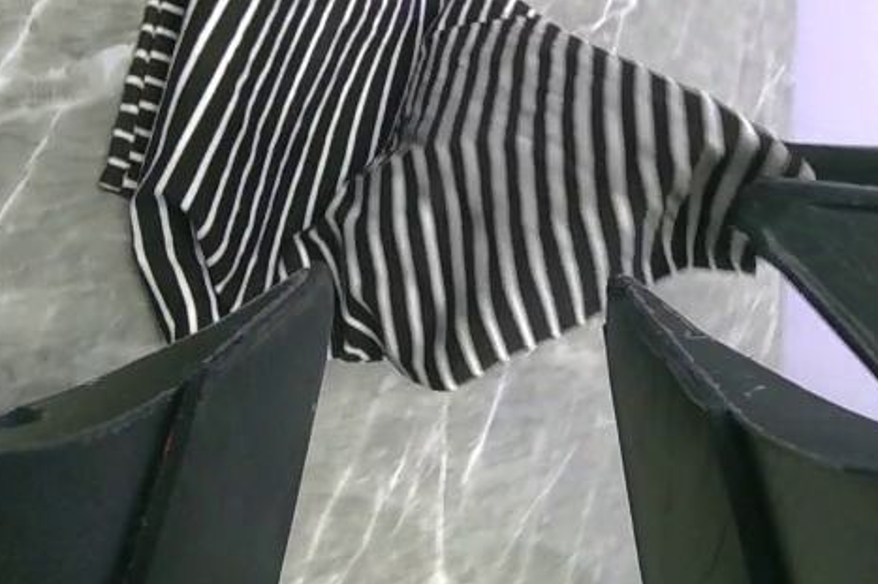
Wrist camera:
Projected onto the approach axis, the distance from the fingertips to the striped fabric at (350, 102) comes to 14.5 cm.
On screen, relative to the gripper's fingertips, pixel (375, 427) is lower.
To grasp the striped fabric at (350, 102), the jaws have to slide left.
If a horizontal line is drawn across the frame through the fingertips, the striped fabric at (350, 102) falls above it.
